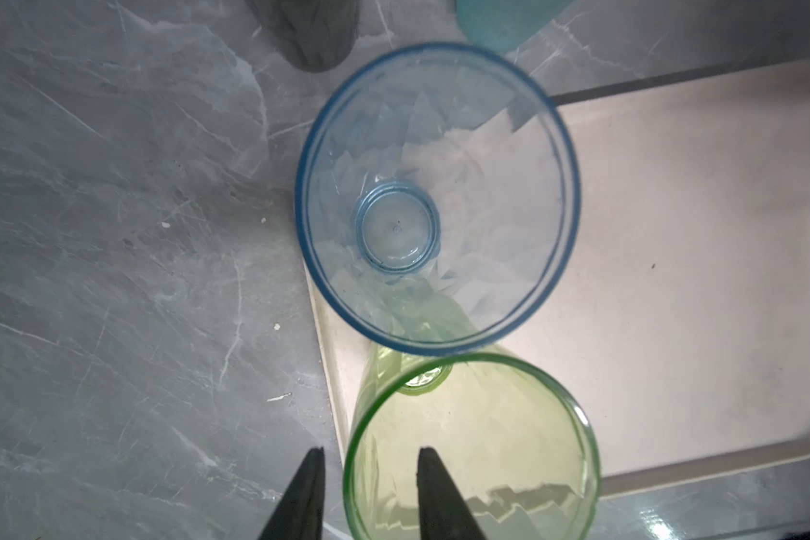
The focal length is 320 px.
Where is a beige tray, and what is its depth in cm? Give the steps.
Pixel: (689, 329)
Edges: (674, 483), (677, 84)
Apparent span = √((677 − 674)² + (483 − 84)²) = 399 px
Physical span ≈ 27.8 cm
Distance from the camera = focal length × physical span / apparent span = 320 × 27.8 / 399 = 22.3 cm
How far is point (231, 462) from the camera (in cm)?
25.4
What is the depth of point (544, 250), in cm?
10.1
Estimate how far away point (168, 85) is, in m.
0.223
